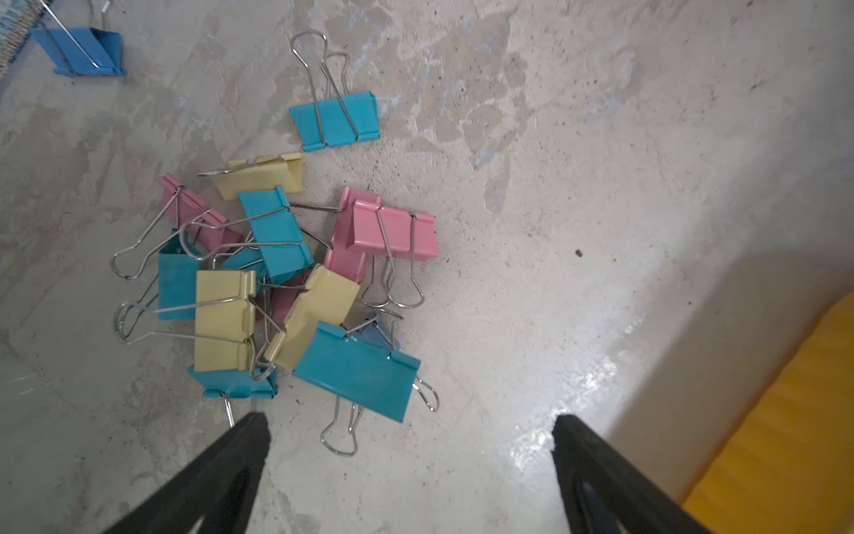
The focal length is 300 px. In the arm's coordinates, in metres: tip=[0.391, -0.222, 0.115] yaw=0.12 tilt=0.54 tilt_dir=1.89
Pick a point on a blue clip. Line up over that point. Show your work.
Blue clip: pixel (78, 51)
Going straight down, the gripper lands at: (431, 354)
Offset right in the image ≈ -0.230 m
Offset up in the image ≈ 0.185 m
Image right, in the arm's axes = (cos(yaw), sin(yaw)) = (cos(0.12), sin(0.12)) = (0.993, 0.120)
Image up, in the arm's axes = (-sin(yaw), cos(yaw)) = (-0.120, 0.993)
Move = offset right * image right + offset up * image up = -0.230 * (0.993, 0.120) + 0.185 * (-0.120, 0.993) = (-0.251, 0.156) m
New position = tip + move = (0.391, -0.222) + (-0.251, 0.156) = (0.140, -0.066) m
Length of the move = sqrt((-0.251)^2 + 0.156^2) = 0.296 m
Lined up already (within 0.02 m)? 0.296 >= 0.02, so no
